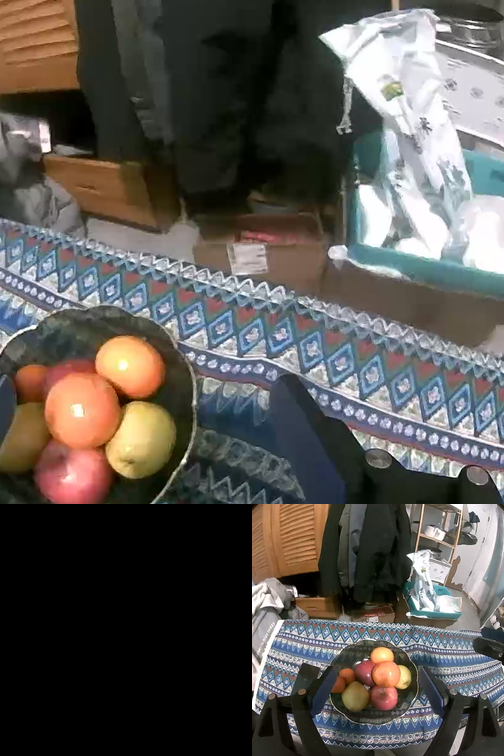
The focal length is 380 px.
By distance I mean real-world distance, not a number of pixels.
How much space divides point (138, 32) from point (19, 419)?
1.761 feet

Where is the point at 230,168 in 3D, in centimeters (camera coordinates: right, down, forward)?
(-3.3, -13.8, 62.7)

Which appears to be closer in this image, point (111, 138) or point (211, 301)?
point (211, 301)

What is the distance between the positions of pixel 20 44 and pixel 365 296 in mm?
842

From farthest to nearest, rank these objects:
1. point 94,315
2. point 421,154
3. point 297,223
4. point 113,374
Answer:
point 297,223, point 421,154, point 94,315, point 113,374

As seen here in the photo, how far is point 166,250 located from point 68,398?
0.747m

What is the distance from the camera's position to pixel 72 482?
245 mm

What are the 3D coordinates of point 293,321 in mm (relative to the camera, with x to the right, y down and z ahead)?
(43, 68, 386)

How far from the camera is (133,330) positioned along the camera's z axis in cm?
37.2

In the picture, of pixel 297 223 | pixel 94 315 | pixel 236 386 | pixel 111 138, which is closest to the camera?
pixel 236 386

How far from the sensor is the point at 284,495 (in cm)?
28.9

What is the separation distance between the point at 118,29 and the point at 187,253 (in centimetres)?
59.5

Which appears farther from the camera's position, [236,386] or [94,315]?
[94,315]

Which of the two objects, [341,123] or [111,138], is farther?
[111,138]

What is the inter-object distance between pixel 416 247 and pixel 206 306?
33.4 centimetres

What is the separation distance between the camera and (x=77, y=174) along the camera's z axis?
0.923 metres

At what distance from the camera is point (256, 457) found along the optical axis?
11.98 inches

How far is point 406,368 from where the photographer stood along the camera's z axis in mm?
366

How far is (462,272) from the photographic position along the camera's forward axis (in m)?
0.487

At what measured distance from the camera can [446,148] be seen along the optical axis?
1.908 ft

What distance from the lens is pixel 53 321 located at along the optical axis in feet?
1.234

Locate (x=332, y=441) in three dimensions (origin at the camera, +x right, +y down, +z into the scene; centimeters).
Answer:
(2.2, 4.5, 8.5)

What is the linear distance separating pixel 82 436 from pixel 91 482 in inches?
1.96
